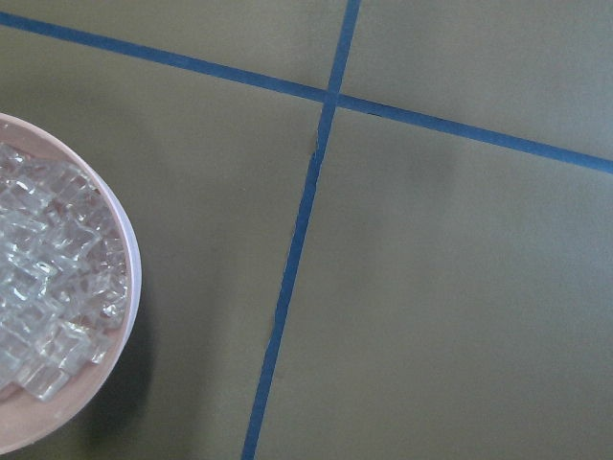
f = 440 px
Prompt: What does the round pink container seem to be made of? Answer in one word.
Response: Plastic

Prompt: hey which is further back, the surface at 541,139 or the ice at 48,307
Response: the surface at 541,139

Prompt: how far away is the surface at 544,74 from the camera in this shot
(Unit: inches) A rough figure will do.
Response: 14 inches

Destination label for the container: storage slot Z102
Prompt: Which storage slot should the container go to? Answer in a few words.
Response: Slot Z102

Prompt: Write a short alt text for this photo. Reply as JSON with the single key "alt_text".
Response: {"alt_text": "A round pink container of clear, ice-like pieces at the left of a grey-brown surface crossed by dark blue lines."}

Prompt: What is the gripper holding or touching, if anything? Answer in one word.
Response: Nothing

